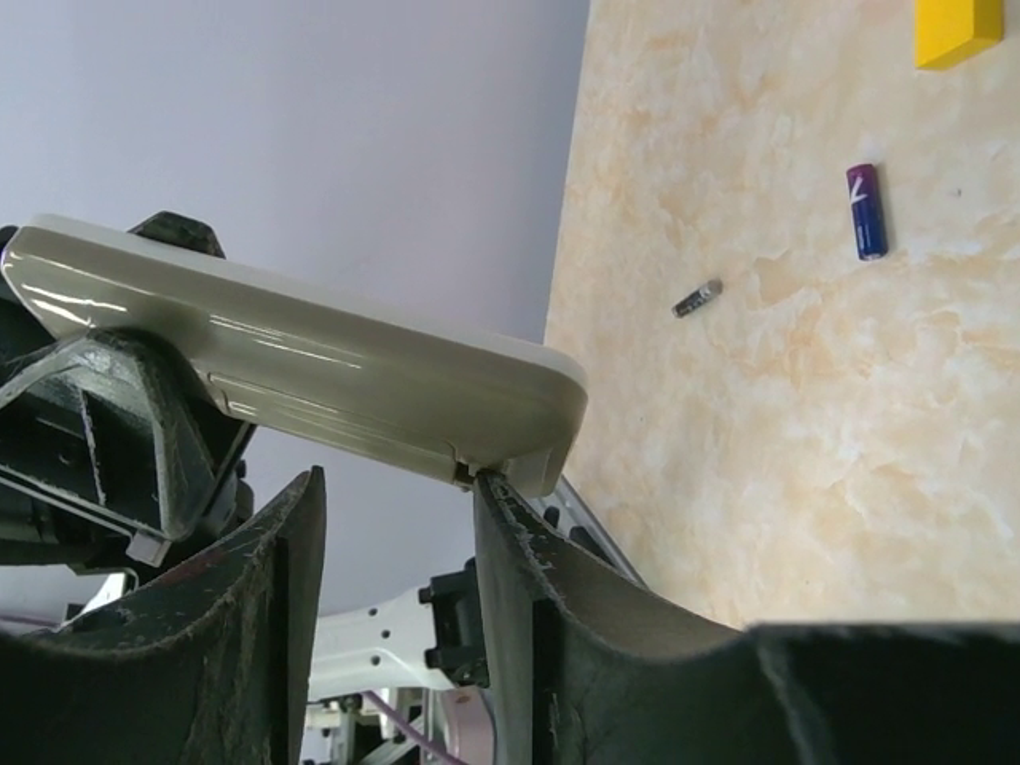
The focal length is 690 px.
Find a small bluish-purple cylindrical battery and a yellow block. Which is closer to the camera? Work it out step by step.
Small bluish-purple cylindrical battery: at (866, 195), depth ≈ 30.8 cm
Yellow block: at (965, 32), depth ≈ 25.6 cm
Depths: 25.6 < 30.8
Answer: yellow block
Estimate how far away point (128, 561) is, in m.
0.312
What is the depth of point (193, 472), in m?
0.182
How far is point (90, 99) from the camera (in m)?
0.621
